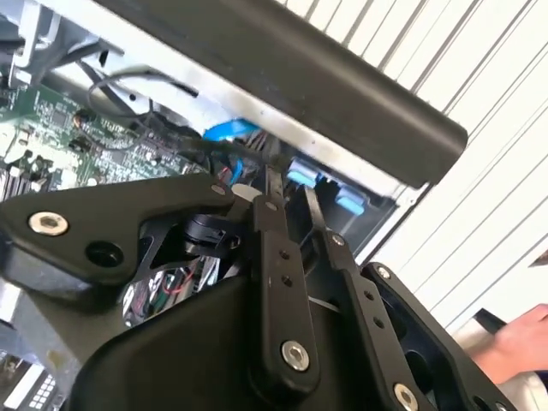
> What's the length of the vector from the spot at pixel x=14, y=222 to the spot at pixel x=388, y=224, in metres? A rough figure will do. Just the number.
0.17
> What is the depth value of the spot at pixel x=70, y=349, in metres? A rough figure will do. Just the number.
0.06
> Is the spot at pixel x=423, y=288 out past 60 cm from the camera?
nope
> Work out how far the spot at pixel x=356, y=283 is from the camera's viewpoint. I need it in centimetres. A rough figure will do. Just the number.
10
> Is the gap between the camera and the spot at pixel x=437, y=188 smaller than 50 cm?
yep
